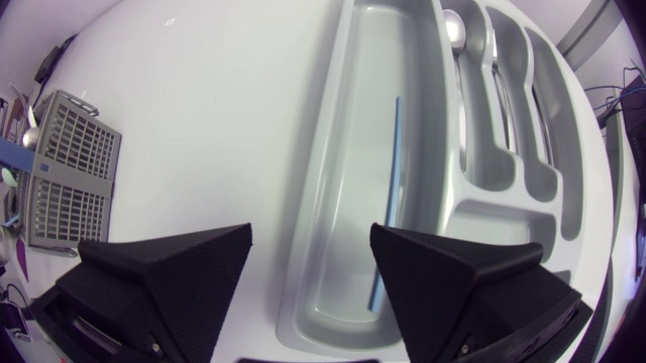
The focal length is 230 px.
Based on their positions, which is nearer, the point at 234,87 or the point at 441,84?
the point at 441,84

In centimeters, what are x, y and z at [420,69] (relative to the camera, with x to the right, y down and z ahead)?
(10.2, -9.7, 18.8)

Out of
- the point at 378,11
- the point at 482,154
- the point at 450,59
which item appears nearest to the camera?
the point at 450,59

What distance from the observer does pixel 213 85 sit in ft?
0.692

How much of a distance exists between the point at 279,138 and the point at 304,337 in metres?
0.152

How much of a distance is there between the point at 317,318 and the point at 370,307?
40 mm

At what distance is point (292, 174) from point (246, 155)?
0.043 metres

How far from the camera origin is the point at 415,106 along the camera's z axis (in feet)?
0.598

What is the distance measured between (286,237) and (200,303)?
4.27 inches

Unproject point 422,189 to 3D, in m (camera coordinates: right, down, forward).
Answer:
(0.078, 0.014, 0.152)

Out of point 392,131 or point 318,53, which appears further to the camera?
point 318,53

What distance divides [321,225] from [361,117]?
0.094m

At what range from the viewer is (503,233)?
13.9cm

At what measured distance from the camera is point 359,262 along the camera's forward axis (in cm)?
15.6

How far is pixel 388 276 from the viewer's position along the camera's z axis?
85 mm

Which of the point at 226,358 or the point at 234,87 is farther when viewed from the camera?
the point at 234,87

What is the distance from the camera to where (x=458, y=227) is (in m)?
0.145

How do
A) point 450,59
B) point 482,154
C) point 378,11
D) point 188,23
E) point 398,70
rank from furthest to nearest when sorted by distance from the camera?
point 188,23, point 378,11, point 398,70, point 482,154, point 450,59

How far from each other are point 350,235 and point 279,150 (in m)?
0.087

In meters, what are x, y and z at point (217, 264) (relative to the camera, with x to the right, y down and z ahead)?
(-0.035, 0.034, 0.073)

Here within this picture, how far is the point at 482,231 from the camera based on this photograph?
0.142 metres

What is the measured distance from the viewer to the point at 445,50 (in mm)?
140

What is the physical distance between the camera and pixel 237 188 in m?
0.180
